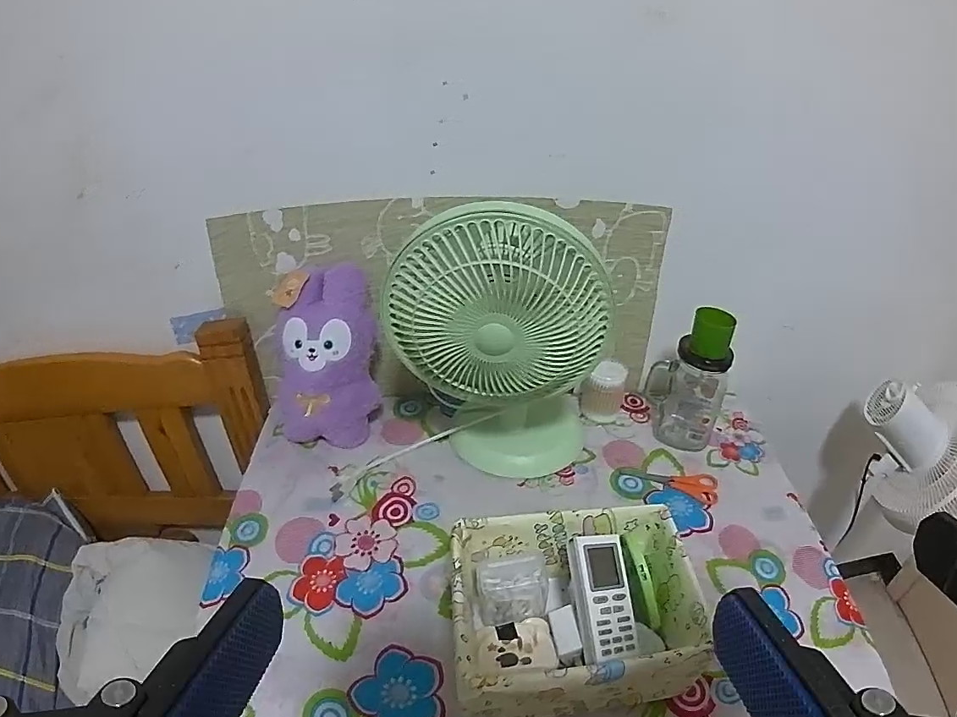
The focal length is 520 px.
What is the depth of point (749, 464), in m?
0.65
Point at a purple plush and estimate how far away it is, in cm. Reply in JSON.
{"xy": [326, 334], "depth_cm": 59.5}
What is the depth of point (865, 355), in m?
0.77
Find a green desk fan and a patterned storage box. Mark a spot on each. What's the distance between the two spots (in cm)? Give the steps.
Green desk fan: pixel (495, 303), depth ~ 43.1 cm
Patterned storage box: pixel (655, 677), depth ~ 35.4 cm
Offset in the image plane ~ 32.1 cm
Depth offset = 43.1 - 35.4 = 7.7 cm
Distance = sqrt(offset in the image plane**2 + depth offset**2) = sqrt(32.1**2 + 7.7**2) = 33.0 cm
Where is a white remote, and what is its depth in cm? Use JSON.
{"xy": [598, 582], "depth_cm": 41.3}
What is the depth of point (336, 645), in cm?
44.3
